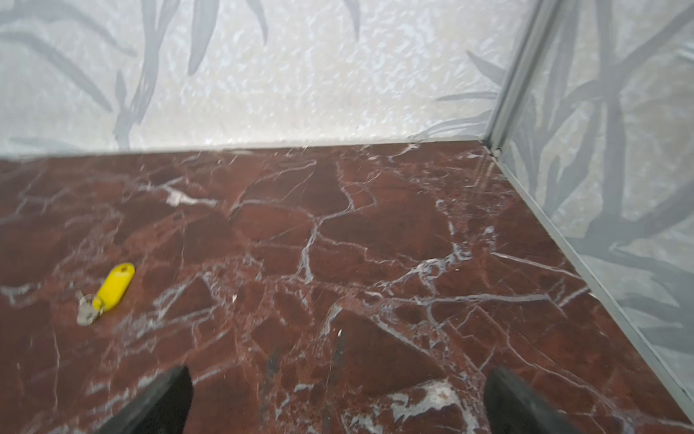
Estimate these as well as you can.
- 8 inches: is the spot at pixel (568, 336) farther than that from the camera? Answer yes or no.
- yes
- Would you say the spot at pixel (545, 195) sits under 8 inches away from the camera? Answer yes or no.
- no
- I'd like the distance from the camera to the spot at pixel (244, 413). A rough figure will do.
- approx. 9 inches
- Kindly provide the distance between the spot at pixel (568, 336) and the spot at pixel (545, 195). A rough figure will do.
- approx. 9 inches
- i need the depth for the spot at pixel (538, 80)
A rough figure will do.
- approx. 17 inches
